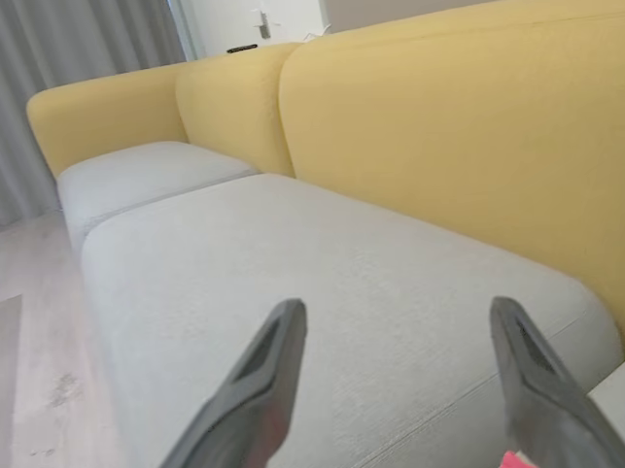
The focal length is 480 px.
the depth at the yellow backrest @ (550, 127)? 59.7 centimeters or so.
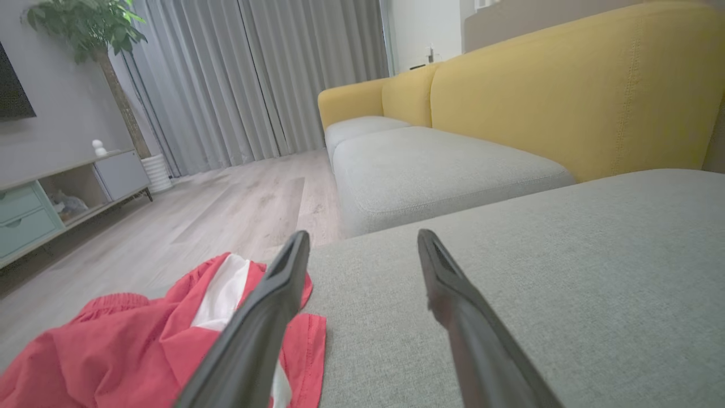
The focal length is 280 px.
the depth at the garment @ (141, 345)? 19.6 centimeters or so.
